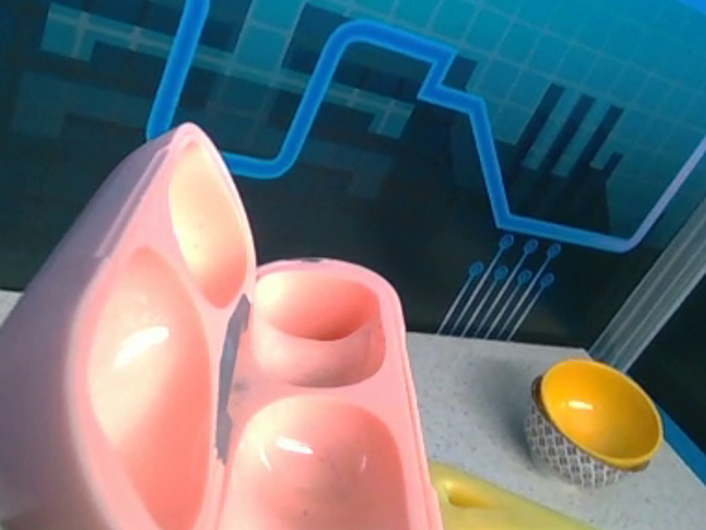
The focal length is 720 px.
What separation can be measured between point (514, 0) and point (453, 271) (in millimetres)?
286

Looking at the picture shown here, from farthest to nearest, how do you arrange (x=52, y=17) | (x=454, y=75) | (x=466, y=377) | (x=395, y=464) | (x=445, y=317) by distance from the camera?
(x=445, y=317) > (x=466, y=377) > (x=454, y=75) > (x=52, y=17) > (x=395, y=464)

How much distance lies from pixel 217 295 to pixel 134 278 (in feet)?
0.07

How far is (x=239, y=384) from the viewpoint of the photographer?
78 mm

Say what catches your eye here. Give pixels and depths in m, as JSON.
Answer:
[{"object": "pink charging case", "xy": [262, 447], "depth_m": 0.071}]

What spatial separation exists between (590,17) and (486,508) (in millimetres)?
653

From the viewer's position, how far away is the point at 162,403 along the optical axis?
0.210ft

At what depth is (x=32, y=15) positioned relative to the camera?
0.46 meters

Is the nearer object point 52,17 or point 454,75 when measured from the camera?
point 52,17

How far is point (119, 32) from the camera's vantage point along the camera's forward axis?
19.33 inches

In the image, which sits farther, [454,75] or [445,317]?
[445,317]

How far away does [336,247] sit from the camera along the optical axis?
2.269 feet

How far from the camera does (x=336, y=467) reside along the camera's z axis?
0.07 m

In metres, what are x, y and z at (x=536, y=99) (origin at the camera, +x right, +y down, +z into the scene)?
(0.170, -0.155, 0.682)

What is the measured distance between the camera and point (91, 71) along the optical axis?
0.50 meters

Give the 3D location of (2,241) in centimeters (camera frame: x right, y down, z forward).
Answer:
(-27.6, -1.8, 54.8)

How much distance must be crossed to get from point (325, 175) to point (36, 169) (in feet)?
0.79

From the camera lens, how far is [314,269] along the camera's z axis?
0.09 m
